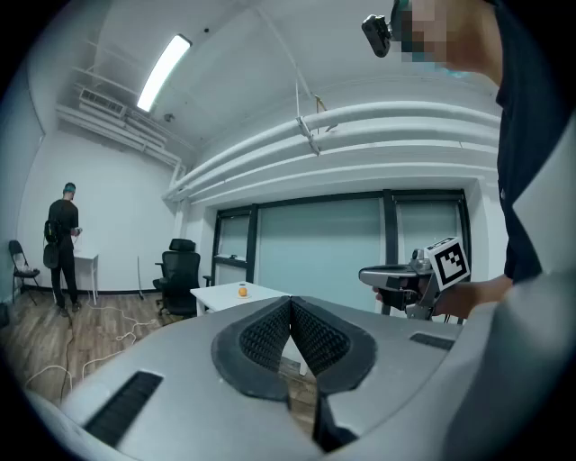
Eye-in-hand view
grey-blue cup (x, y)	not visible
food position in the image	x=243, y=291
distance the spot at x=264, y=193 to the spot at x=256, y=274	1.15 meters
